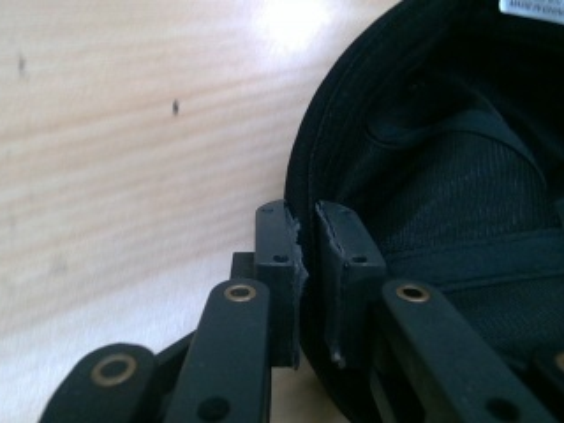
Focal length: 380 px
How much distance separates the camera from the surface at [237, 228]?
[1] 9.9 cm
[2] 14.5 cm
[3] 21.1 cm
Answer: 2
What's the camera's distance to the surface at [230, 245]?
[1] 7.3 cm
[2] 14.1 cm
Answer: 2
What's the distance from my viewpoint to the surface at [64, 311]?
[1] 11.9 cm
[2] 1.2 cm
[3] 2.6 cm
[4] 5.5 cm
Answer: 1
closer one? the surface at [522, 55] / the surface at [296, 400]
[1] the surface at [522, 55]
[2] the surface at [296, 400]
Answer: 2
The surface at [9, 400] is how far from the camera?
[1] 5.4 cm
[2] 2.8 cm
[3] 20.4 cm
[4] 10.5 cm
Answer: 4
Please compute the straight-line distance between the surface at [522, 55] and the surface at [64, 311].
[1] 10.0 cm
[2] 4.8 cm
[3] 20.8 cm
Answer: 3
